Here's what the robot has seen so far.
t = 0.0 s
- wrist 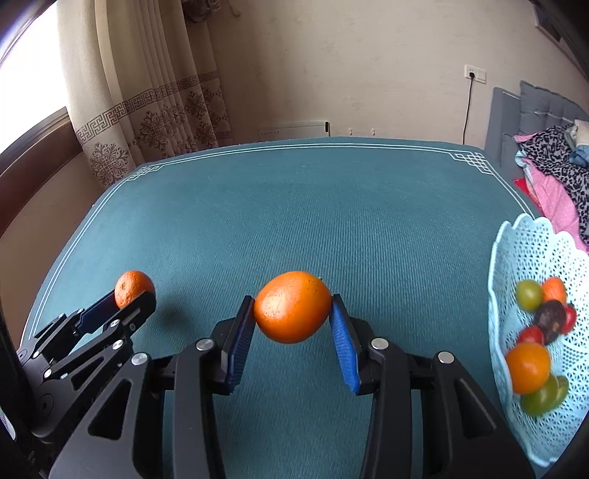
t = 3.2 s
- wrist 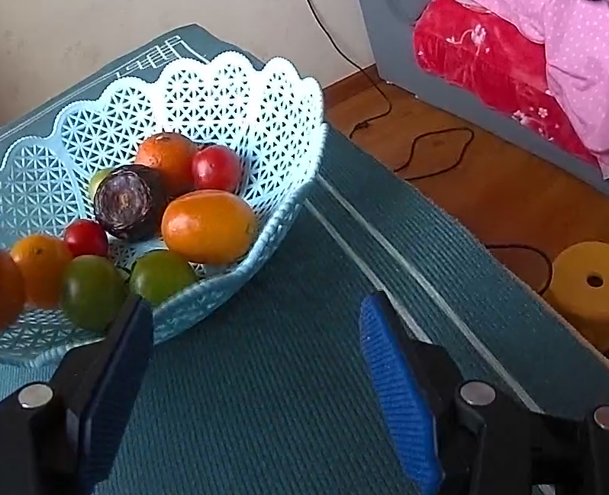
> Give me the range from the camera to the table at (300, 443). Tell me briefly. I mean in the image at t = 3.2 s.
5.9 inches from the camera.
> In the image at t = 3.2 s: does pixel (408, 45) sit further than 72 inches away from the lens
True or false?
False.
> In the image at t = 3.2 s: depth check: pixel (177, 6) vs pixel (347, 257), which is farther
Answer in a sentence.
The farther one is pixel (177, 6).
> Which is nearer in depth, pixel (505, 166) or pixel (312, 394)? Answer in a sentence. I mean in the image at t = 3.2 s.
That's pixel (312, 394).
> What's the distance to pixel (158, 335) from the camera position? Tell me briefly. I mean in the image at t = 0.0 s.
6.2 inches from the camera.
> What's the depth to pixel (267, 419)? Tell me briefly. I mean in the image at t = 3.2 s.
Roughly 6.3 inches.
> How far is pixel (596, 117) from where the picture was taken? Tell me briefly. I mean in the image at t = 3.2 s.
About 34.9 inches.
